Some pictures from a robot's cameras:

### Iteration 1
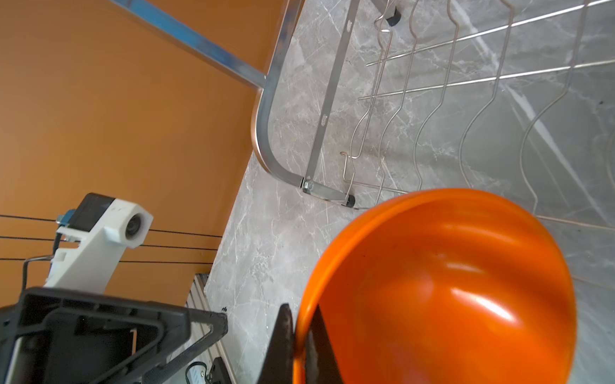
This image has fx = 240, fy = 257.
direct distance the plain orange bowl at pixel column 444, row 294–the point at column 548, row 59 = 20.2 cm
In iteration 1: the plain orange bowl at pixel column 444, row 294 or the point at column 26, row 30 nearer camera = the plain orange bowl at pixel column 444, row 294

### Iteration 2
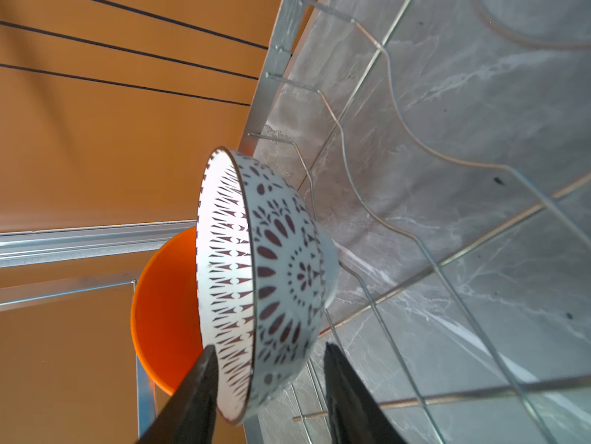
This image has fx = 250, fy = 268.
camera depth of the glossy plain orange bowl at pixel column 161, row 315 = 16.1 cm

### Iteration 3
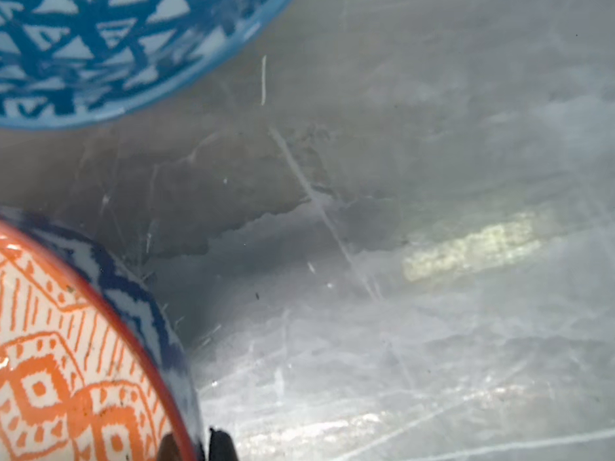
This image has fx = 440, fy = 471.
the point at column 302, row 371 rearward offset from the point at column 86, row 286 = 6.5 cm
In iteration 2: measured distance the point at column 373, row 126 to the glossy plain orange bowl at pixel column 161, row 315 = 18.6 cm

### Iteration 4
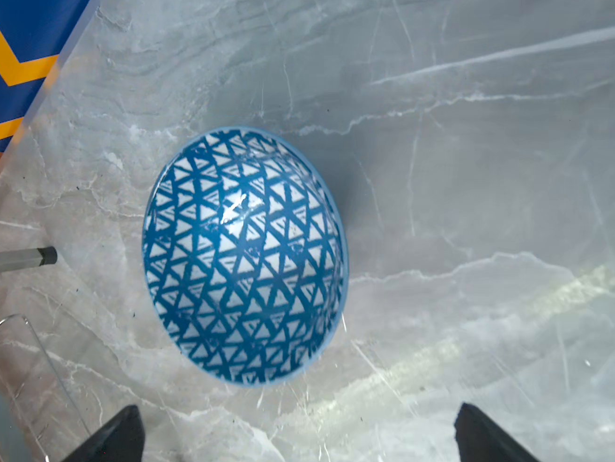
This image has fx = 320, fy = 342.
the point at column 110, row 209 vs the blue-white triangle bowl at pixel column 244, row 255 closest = the blue-white triangle bowl at pixel column 244, row 255
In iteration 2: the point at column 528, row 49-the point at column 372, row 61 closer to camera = the point at column 528, row 49

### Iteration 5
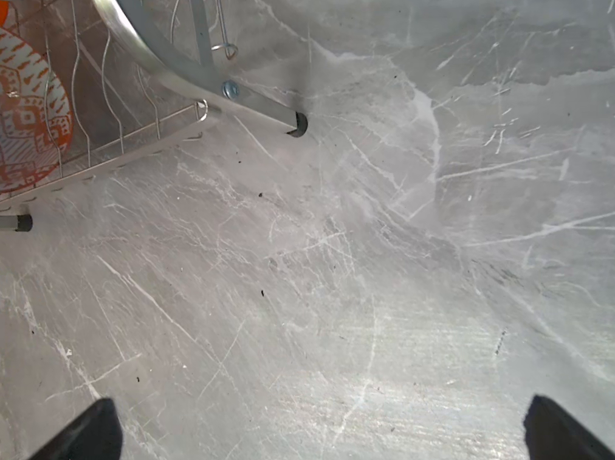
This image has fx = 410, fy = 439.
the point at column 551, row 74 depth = 20.7 cm
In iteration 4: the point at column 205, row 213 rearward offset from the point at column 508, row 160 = 3.6 cm

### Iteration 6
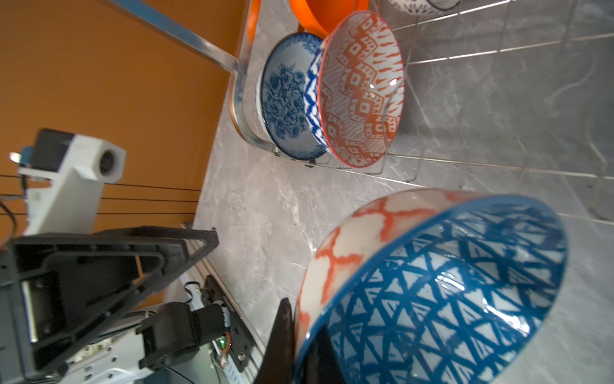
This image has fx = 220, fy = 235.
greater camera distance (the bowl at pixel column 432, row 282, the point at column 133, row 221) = the point at column 133, row 221
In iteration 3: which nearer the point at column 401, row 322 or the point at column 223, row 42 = the point at column 223, row 42
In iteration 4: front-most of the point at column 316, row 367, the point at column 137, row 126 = the point at column 316, row 367
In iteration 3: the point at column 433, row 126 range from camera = 12.0 cm
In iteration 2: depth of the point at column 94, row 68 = 22.0 cm
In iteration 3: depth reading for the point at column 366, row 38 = 11.5 cm
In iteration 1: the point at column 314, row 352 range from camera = 7.0 cm
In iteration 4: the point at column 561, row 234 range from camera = 14.9 cm
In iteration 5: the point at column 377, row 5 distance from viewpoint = 24.6 cm
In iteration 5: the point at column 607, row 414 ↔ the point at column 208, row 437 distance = 25.8 cm
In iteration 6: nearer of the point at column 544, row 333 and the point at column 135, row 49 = the point at column 544, row 333
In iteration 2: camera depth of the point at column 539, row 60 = 10.7 cm
